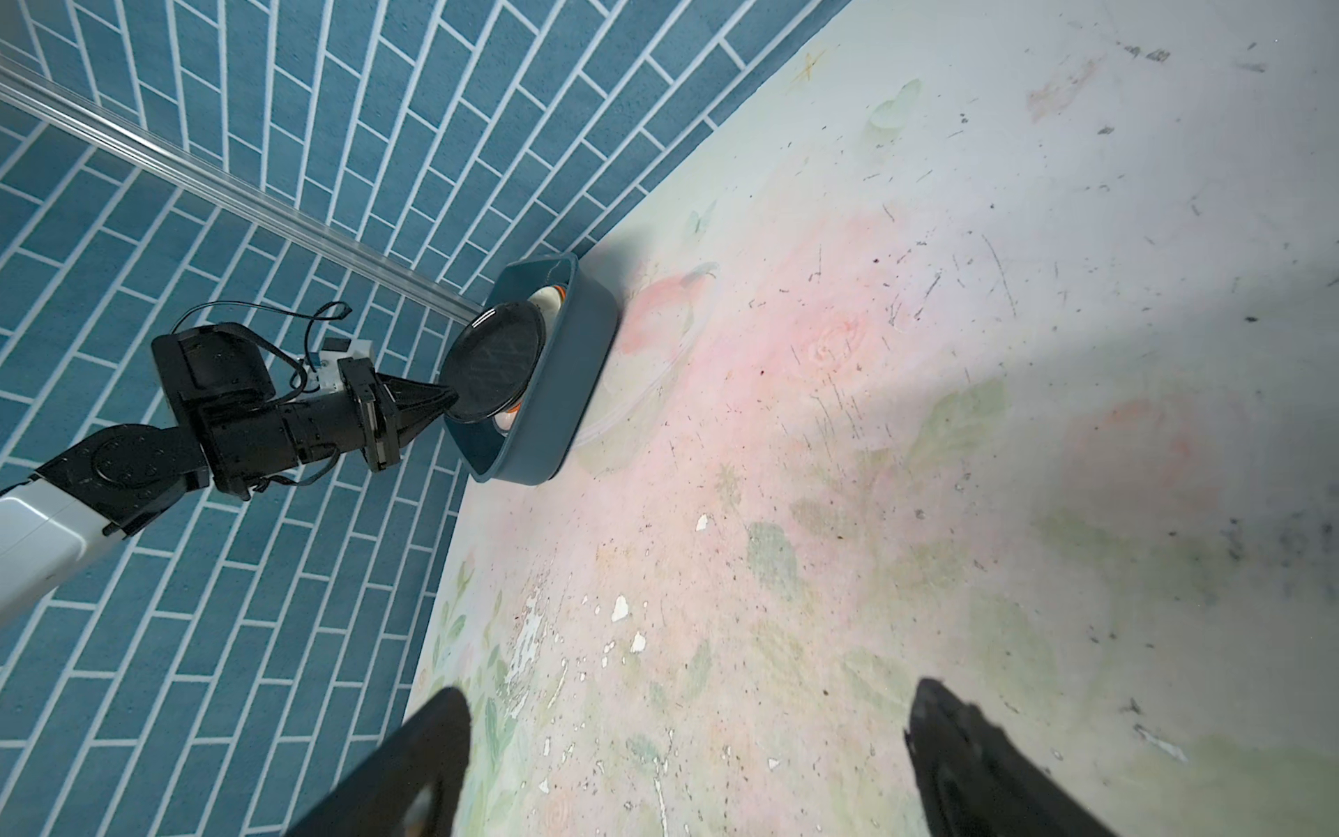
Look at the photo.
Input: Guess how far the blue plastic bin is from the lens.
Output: 0.477 m
